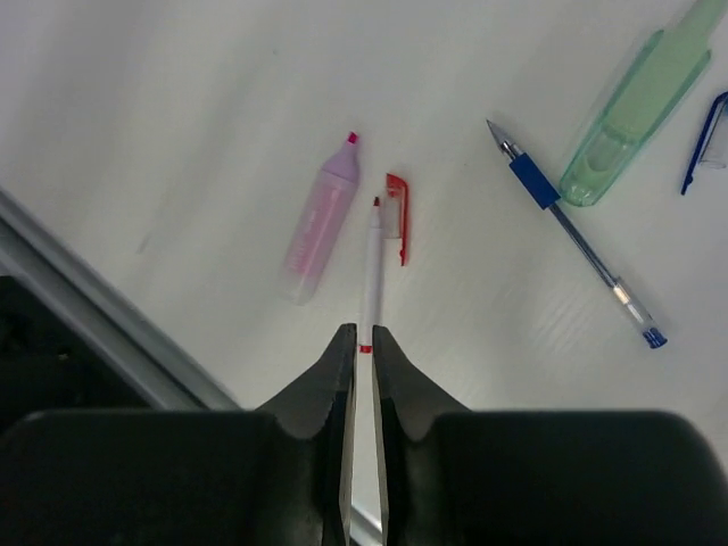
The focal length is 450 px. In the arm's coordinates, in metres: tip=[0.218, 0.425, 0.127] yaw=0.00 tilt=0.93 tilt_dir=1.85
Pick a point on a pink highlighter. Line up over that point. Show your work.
Pink highlighter: pixel (337, 182)
Going straight down, the gripper lands at: (432, 314)
Offset right in the image: about -0.049 m
Offset up in the image: about 0.074 m
Image right, in the arm's axes = (cos(yaw), sin(yaw)) = (cos(0.00), sin(0.00)) = (1.000, 0.000)
Image up, in the arm's axes = (-sin(yaw), cos(yaw)) = (0.000, 1.000)
Move = offset right * image right + offset up * image up = -0.049 * (1.000, 0.000) + 0.074 * (0.000, 1.000) = (-0.049, 0.074) m
New position = tip + move = (0.218, 0.425) + (-0.049, 0.074) = (0.169, 0.499) m
Distance to move = sqrt((-0.049)^2 + 0.074^2) = 0.089 m
Already lined up (within 0.02 m)? 0.089 >= 0.02, so no
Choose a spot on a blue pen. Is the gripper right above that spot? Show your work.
Blue pen: pixel (524, 167)
Going straight down, the gripper lands at: (432, 314)
Offset right in the image: about 0.050 m
Offset up in the image: about 0.074 m
Image right, in the arm's axes = (cos(yaw), sin(yaw)) = (cos(0.00), sin(0.00)) = (1.000, 0.000)
Image up, in the arm's axes = (-sin(yaw), cos(yaw)) = (0.000, 1.000)
Move = offset right * image right + offset up * image up = 0.050 * (1.000, 0.000) + 0.074 * (0.000, 1.000) = (0.050, 0.074) m
New position = tip + move = (0.218, 0.425) + (0.050, 0.074) = (0.268, 0.499) m
Distance to move = sqrt(0.050^2 + 0.074^2) = 0.089 m
Lined up (within 0.02 m)? 0.089 >= 0.02, so no
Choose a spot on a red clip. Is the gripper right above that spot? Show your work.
Red clip: pixel (398, 190)
Going straight down, the gripper lands at: (432, 314)
Offset right in the image: about -0.016 m
Offset up in the image: about 0.068 m
Image right, in the arm's axes = (cos(yaw), sin(yaw)) = (cos(0.00), sin(0.00)) = (1.000, 0.000)
Image up, in the arm's axes = (-sin(yaw), cos(yaw)) = (0.000, 1.000)
Move = offset right * image right + offset up * image up = -0.016 * (1.000, 0.000) + 0.068 * (0.000, 1.000) = (-0.016, 0.068) m
New position = tip + move = (0.218, 0.425) + (-0.016, 0.068) = (0.202, 0.493) m
Distance to move = sqrt((-0.016)^2 + 0.068^2) = 0.070 m
Lined up (within 0.02 m)? 0.070 >= 0.02, so no
